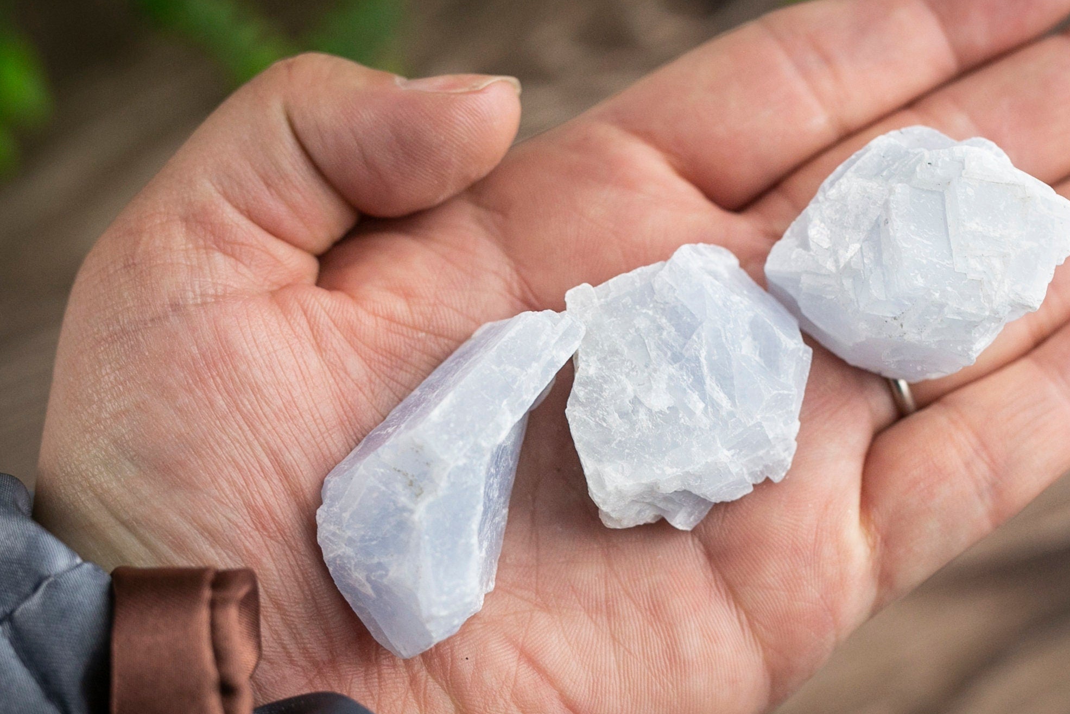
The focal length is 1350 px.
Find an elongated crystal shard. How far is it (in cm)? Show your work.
Pixel: (439, 485)
Edges: (366, 626), (531, 313)
Span in the image = sqrt((531 - 366)^2 + (626 - 313)^2) = 354 px
Physical span: about 5.2 cm
Depth = focal length * physical span / span in the image = 1350 * 5.2 / 354 = 19.8 cm
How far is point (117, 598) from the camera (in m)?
0.182
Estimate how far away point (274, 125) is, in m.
0.213
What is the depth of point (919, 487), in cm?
22.4
